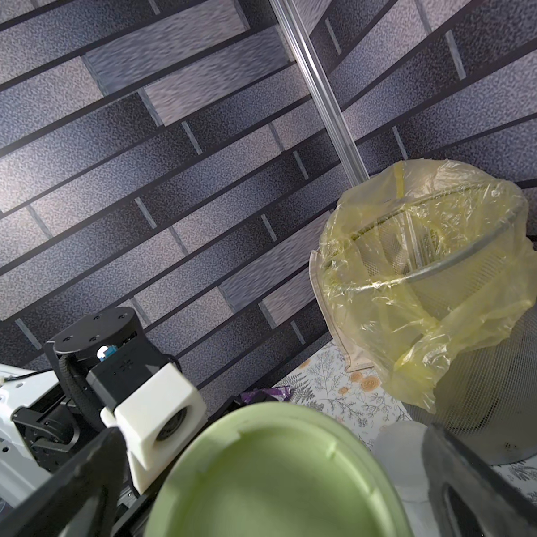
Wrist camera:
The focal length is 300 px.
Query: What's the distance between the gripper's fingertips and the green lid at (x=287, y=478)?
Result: 1.7 cm
